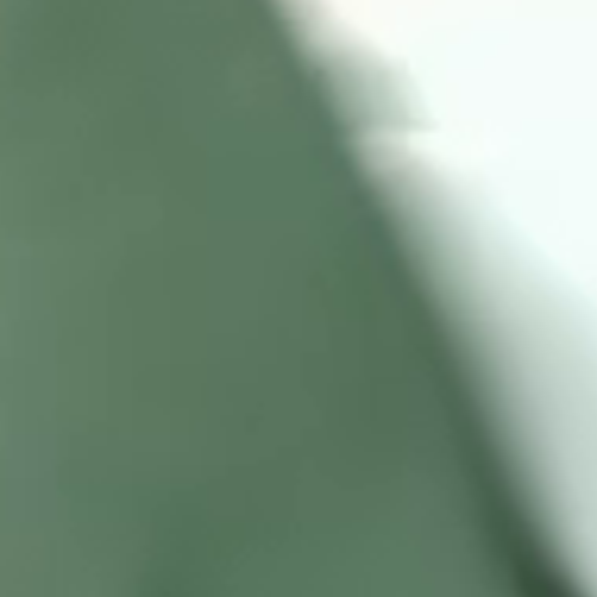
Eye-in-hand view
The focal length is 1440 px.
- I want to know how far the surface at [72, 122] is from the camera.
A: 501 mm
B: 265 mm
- B
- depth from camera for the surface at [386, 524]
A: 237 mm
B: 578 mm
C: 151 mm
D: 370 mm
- A
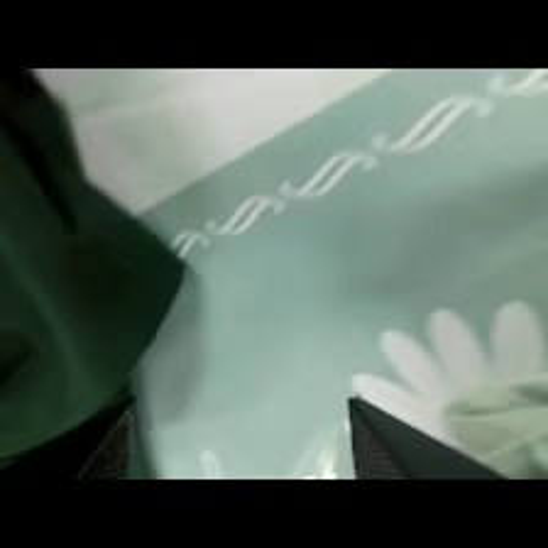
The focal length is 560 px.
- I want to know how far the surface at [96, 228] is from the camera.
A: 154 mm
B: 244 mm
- B
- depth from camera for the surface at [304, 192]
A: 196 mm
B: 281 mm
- A
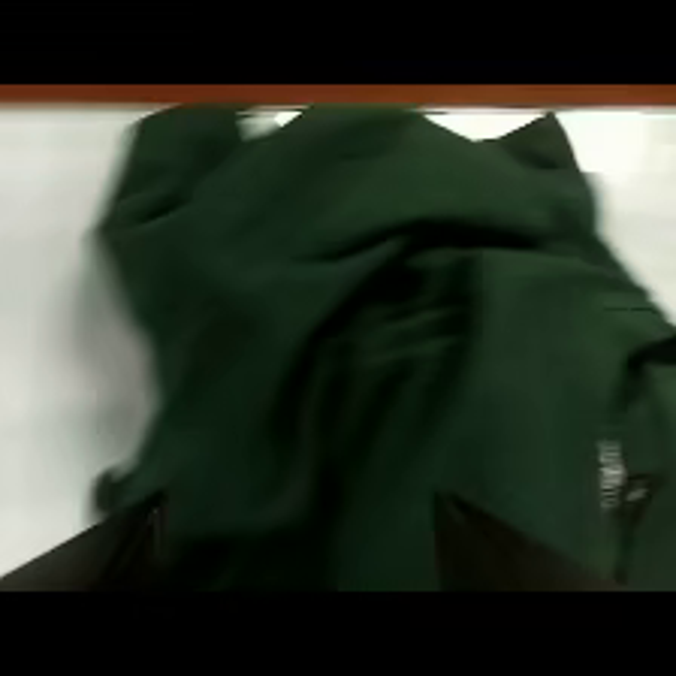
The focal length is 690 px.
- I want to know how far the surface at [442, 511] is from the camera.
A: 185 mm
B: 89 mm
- A
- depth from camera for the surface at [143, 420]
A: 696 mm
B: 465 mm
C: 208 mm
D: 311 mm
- D
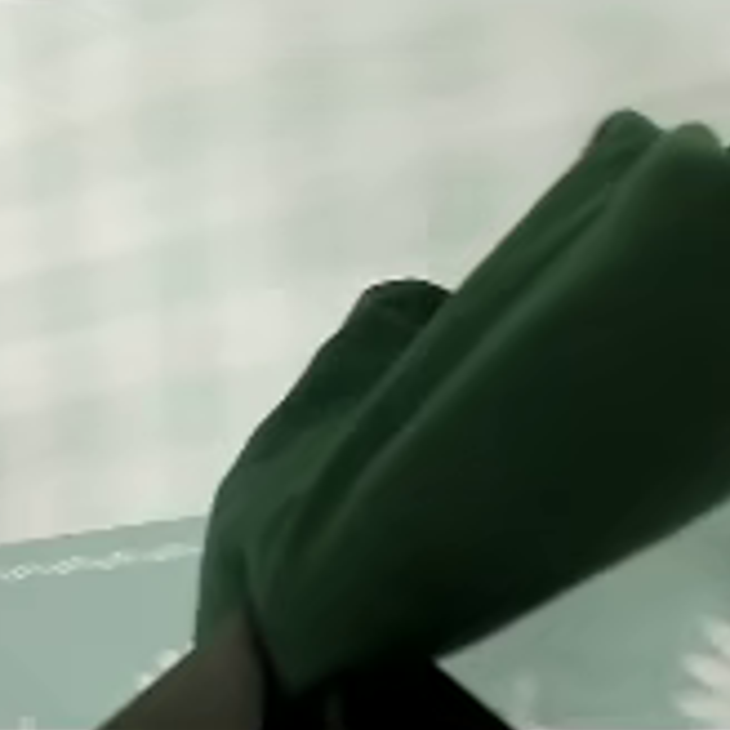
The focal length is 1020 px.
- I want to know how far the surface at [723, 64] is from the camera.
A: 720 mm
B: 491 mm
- B
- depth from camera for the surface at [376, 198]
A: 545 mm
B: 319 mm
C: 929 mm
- A
